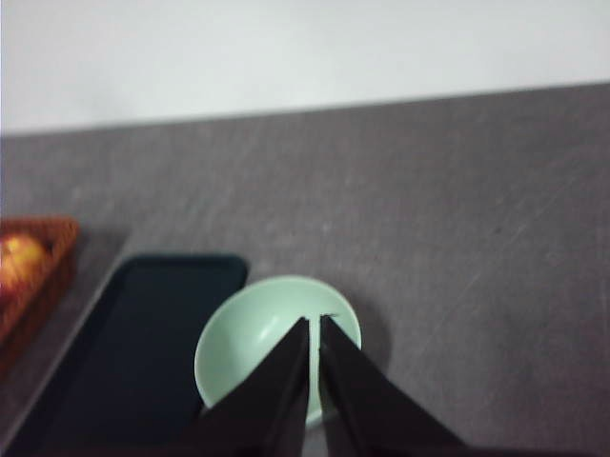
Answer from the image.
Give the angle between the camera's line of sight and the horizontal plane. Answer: approx. 44 degrees
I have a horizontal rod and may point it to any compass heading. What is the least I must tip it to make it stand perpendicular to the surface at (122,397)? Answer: approx. 89 degrees
